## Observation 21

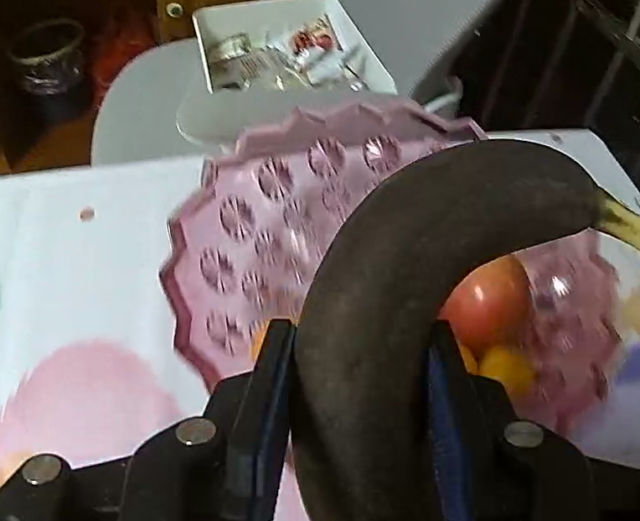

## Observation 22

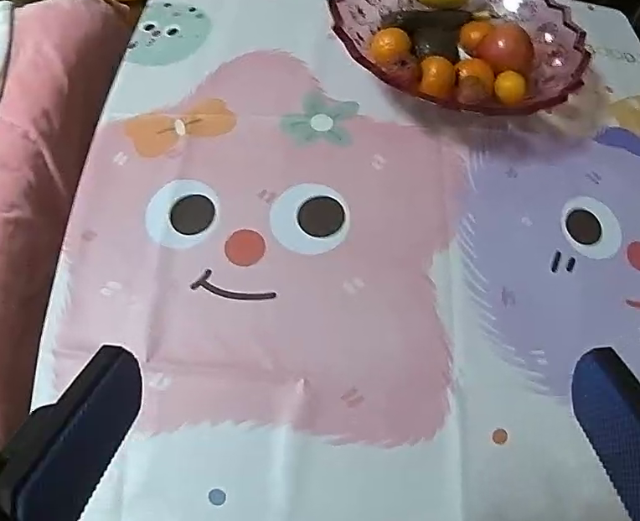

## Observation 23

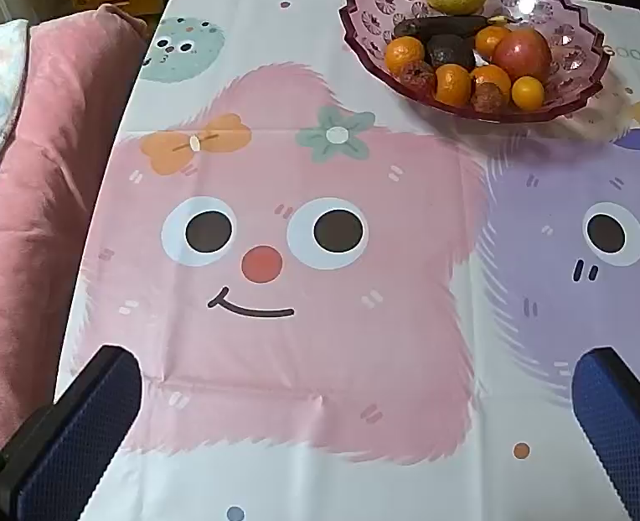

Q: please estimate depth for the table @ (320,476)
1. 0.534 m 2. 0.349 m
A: 2.
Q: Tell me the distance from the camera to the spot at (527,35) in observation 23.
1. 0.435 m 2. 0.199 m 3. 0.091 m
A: 1.
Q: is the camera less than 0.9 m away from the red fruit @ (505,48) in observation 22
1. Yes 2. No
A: 1.
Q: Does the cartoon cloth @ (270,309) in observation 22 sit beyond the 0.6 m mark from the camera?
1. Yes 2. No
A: 2.
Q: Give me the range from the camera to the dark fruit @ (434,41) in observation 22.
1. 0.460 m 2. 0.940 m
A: 1.
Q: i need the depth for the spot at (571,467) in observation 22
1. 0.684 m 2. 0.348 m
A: 2.
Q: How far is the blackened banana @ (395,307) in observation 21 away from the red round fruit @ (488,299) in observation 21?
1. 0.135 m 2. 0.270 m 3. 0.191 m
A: 3.
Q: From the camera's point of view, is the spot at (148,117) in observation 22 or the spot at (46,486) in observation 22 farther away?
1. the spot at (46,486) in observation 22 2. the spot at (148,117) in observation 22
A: 2.
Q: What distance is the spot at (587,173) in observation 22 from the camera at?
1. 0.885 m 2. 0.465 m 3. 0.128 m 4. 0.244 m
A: 2.
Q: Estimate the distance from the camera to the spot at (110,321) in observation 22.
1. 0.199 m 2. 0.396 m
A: 2.
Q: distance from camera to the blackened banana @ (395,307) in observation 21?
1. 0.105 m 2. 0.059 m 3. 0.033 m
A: 1.
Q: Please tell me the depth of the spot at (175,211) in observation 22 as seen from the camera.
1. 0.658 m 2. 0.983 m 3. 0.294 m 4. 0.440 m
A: 4.
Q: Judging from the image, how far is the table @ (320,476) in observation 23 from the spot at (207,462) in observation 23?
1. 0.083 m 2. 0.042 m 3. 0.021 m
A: 1.
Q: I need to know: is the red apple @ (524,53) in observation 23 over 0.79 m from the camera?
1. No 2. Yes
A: 1.
